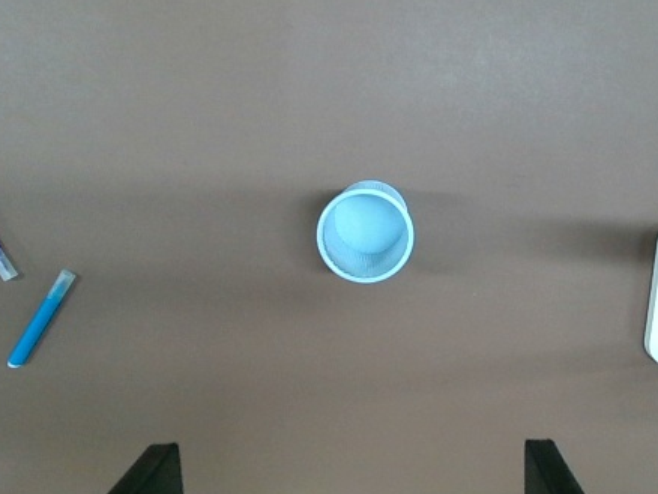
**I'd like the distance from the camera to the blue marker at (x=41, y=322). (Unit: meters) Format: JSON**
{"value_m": 0.686}

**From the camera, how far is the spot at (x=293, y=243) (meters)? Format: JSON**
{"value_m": 0.648}

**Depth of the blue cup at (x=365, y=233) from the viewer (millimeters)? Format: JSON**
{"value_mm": 628}

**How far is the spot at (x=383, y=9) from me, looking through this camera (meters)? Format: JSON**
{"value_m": 0.581}

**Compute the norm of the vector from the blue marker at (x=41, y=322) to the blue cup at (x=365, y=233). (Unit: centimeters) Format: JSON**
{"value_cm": 37.8}

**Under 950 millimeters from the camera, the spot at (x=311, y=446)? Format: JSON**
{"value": true}

